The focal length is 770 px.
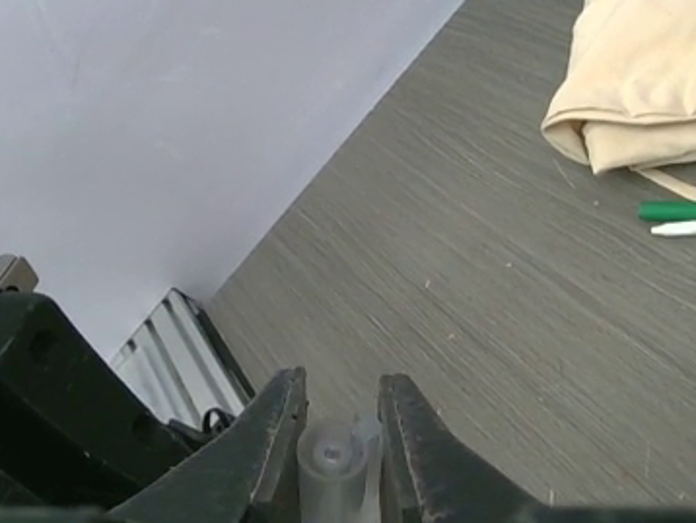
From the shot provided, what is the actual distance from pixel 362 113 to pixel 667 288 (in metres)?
0.448

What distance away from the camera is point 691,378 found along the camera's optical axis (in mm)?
422

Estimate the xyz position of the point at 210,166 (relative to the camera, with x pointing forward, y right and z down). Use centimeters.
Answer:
(77.9, -13.8, -9.6)

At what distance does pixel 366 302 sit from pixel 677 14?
0.997 feet

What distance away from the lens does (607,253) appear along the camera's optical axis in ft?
1.633

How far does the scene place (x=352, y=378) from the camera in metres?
0.590

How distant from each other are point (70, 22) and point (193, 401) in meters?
0.349

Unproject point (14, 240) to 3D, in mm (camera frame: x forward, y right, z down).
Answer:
(724, -316, -20)

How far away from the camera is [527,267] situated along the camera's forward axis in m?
0.534

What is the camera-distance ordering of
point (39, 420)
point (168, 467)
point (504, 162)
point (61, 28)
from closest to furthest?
point (39, 420), point (168, 467), point (504, 162), point (61, 28)

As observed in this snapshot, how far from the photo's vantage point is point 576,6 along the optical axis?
63.8 cm

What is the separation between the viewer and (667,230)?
471mm

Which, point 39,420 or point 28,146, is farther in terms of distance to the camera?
point 28,146

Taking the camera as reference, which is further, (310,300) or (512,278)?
(310,300)

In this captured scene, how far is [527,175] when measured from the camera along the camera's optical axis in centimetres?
57.8

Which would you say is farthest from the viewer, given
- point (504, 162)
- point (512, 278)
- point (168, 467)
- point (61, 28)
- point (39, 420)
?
point (61, 28)

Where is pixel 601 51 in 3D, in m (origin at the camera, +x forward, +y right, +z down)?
(0.517, 0.171, -0.141)

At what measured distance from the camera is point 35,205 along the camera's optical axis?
71.9 cm

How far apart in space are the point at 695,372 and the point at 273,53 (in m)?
0.503

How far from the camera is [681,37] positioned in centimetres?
49.1

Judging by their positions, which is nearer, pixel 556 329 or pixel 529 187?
pixel 556 329

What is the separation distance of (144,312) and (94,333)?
5.7 cm

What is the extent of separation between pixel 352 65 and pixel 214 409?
38.3 centimetres
